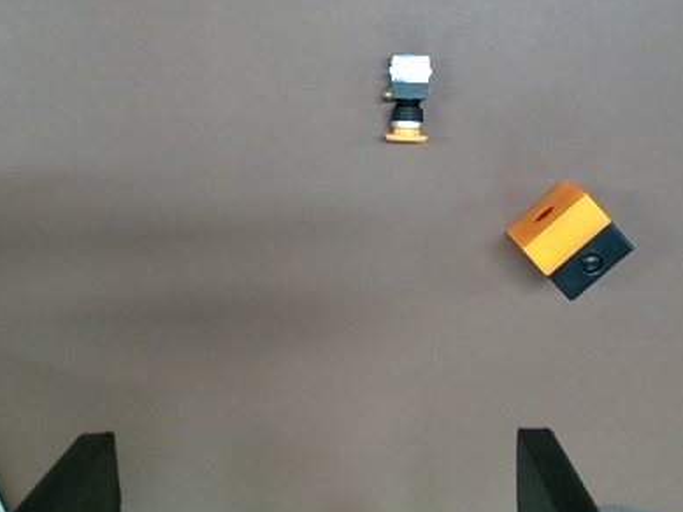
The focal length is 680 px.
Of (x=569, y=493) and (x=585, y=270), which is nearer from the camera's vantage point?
(x=569, y=493)

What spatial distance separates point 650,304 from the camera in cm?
64.5

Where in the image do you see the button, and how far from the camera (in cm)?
(404, 102), 59.2 cm

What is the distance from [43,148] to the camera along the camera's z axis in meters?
0.636

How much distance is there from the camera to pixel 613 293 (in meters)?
0.645

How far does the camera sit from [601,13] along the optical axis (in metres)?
0.579

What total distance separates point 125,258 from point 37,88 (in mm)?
177

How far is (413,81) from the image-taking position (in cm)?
57.9

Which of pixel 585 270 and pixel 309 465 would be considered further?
pixel 309 465

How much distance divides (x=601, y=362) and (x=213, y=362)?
379 millimetres

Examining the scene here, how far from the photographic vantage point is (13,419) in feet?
2.323

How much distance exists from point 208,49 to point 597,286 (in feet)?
1.397

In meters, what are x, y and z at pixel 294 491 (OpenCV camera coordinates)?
(-0.048, 0.239, 0.715)

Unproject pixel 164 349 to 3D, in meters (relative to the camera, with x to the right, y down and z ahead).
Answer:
(-0.173, 0.091, 0.681)

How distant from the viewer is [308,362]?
0.677m

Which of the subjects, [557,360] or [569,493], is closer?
[569,493]

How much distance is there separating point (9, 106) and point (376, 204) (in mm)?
353

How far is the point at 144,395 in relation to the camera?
695mm
